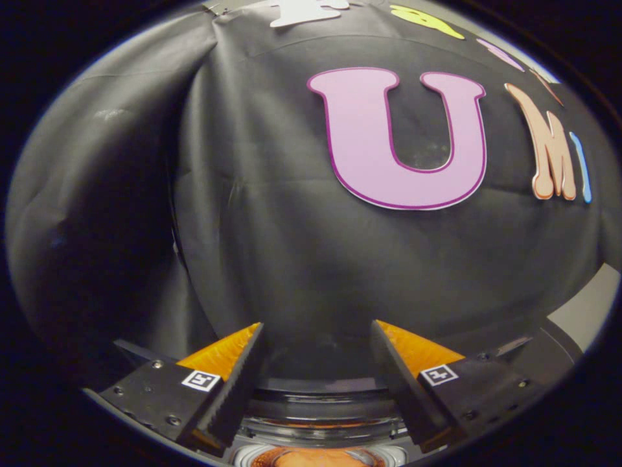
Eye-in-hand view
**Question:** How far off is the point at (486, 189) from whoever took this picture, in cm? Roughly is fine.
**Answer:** About 26 cm from the camera.

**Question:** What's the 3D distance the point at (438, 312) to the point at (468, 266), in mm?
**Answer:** My estimate is 118 mm.

